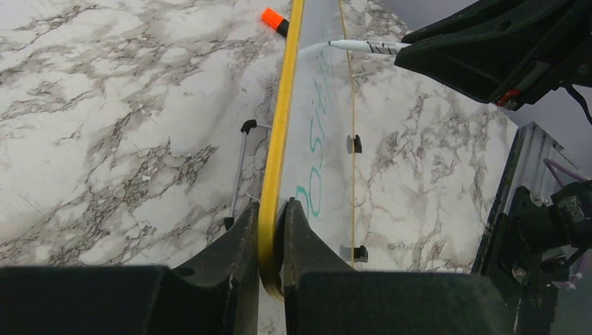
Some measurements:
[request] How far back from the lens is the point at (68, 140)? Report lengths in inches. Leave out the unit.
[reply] 13.2
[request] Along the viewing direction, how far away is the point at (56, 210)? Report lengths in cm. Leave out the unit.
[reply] 30.4
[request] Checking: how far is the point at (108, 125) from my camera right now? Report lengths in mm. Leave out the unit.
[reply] 359
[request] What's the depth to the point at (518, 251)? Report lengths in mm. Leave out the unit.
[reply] 526
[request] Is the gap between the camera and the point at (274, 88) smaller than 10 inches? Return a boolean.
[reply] false
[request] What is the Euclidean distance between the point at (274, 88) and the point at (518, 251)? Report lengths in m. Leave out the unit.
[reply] 0.462
